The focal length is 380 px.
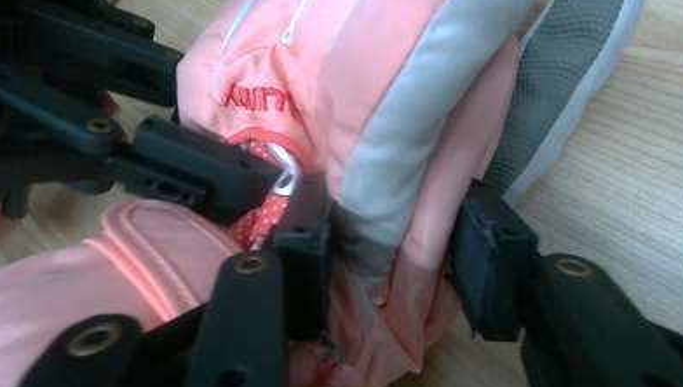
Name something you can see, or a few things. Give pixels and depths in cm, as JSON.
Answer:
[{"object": "grey grippy palm", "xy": [575, 75], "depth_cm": 10.7}]

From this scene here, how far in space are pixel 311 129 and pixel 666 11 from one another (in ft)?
0.445

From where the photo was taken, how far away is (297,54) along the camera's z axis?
0.296 feet

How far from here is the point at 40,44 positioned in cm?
12.0

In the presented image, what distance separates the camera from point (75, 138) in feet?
0.276

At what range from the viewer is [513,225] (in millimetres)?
71

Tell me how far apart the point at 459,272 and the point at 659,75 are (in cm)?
10.6

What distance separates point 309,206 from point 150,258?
34 mm

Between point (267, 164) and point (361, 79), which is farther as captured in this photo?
point (267, 164)

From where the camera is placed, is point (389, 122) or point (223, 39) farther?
point (223, 39)

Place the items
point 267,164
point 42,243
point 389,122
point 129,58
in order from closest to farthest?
point 389,122, point 267,164, point 129,58, point 42,243

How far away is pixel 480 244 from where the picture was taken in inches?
2.88

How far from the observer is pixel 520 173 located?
0.353ft

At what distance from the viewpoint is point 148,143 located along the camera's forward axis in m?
0.086

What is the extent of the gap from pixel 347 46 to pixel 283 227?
3.8cm

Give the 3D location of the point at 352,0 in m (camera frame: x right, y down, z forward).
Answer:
(0.002, -0.040, 0.077)

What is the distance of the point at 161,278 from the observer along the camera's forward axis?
75 mm

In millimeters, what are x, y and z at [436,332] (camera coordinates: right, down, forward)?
(28, 40, 109)
